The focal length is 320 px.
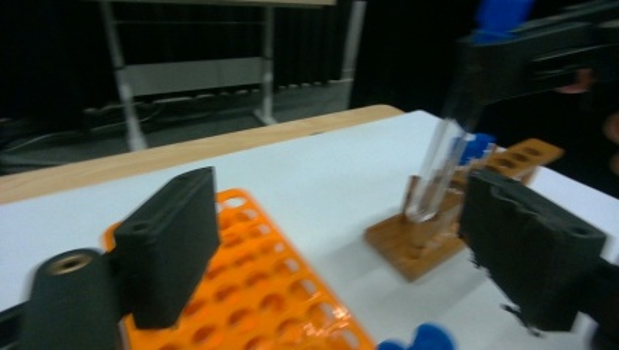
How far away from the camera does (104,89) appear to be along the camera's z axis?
1.879 m

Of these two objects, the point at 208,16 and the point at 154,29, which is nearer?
the point at 154,29

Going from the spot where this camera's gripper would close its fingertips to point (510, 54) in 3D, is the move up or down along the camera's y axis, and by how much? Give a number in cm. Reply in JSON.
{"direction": "up", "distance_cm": 5.5}

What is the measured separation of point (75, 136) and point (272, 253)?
1.886 meters

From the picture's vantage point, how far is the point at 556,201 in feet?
1.423

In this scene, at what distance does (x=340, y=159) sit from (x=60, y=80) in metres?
1.459

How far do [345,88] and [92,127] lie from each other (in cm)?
187.1

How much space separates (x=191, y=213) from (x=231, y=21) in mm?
2159

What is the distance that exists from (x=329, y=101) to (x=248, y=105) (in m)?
0.617

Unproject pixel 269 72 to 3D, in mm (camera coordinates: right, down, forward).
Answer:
(-233, -598, 1828)

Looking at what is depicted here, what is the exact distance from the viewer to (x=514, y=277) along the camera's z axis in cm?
7.4

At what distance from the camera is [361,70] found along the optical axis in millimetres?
1589

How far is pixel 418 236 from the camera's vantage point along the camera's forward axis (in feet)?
0.951

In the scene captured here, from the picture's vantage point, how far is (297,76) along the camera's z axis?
2.547 meters

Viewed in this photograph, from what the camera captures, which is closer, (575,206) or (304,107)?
(575,206)

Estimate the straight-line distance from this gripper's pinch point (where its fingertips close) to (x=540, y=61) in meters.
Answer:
0.098

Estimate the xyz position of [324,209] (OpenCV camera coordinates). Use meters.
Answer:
(0.018, 0.039, 0.372)

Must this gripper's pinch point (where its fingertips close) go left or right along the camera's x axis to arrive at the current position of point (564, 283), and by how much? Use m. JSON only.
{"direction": "right", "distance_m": 0.042}

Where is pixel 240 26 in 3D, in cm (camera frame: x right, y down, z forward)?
(-44.3, -94.8, 201.0)

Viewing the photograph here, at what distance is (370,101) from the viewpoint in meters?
1.587

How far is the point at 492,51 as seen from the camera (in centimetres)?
12.7

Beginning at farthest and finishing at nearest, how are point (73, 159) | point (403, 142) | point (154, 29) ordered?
point (154, 29)
point (73, 159)
point (403, 142)

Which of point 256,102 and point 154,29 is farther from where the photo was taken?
point 256,102

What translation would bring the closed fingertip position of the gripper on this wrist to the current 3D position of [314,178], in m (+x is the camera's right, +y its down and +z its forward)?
(-0.003, -0.003, 0.311)

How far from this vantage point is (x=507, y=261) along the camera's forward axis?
7.6 centimetres

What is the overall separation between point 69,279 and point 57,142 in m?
1.998

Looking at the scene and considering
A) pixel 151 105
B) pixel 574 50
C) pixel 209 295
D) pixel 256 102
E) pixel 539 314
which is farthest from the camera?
pixel 256 102
